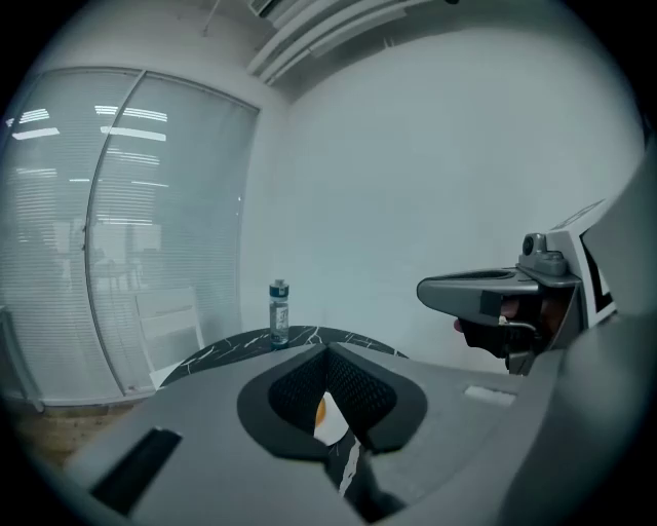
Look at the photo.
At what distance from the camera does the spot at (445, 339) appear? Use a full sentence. The range from the camera to the spot at (445, 339) is 20.1 in.
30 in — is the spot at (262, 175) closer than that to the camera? no
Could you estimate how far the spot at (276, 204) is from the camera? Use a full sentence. The spot at (276, 204) sits 44.3 in from the camera.
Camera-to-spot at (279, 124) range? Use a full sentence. Measured from the camera, the spot at (279, 124) is 46.8 in away.
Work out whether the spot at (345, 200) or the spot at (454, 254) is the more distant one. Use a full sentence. Of the two, the spot at (345, 200) and the spot at (454, 254), the farther is the spot at (345, 200).
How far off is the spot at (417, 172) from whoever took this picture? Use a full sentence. Seen from the camera, the spot at (417, 172) lies at a depth of 22.6 in.
